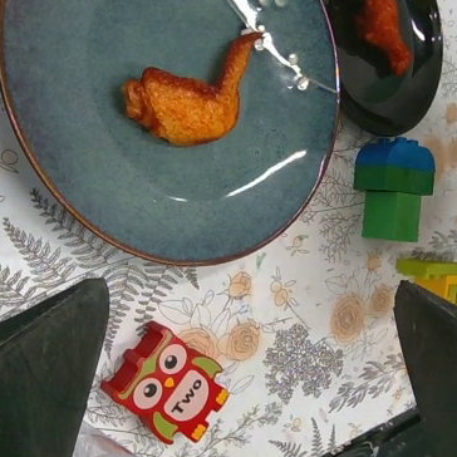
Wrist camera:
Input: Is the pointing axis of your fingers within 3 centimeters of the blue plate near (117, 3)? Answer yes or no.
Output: no
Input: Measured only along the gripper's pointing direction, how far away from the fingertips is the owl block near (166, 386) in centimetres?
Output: The gripper's remaining advance to be level with the owl block near (166, 386) is 3 centimeters.
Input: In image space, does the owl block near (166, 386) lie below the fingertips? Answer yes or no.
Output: Yes.
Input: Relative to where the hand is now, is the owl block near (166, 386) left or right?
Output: To bring the tool in line with the owl block near (166, 386), nudge it left.
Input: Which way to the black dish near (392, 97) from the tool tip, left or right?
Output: In the photo, the black dish near (392, 97) is found to the right of the gripper.
